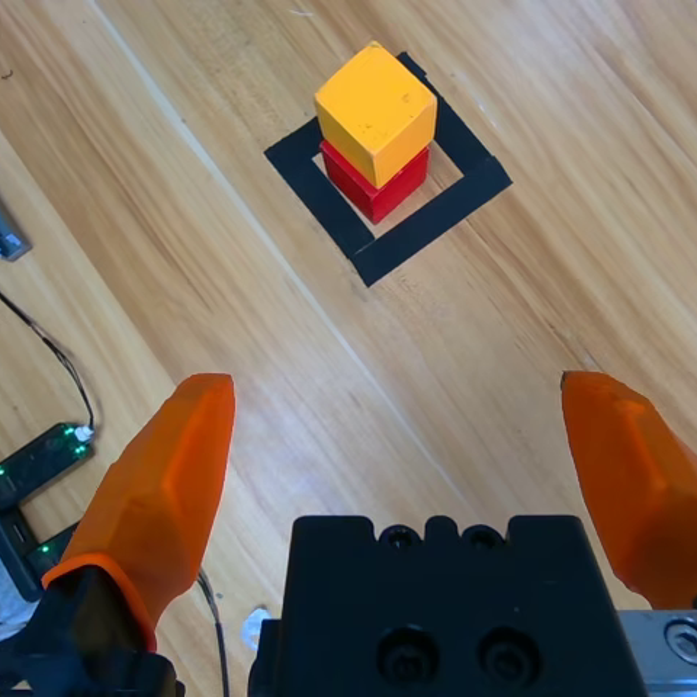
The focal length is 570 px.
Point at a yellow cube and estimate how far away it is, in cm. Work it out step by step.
Position in the image: (378, 115)
Endpoints: (336, 73), (416, 153)
Apparent size = √((416 − 336)² + (153 − 73)²) = 113 px
True size ≈ 5.1 cm
Distance from the camera = focal length × true size ÷ apparent size = 570 × 5.1 ÷ 113 = 25.7 cm
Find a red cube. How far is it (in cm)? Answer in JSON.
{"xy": [378, 202], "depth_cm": 29.7}
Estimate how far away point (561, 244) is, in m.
0.318
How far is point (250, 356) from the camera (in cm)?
31.9
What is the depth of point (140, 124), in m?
0.336
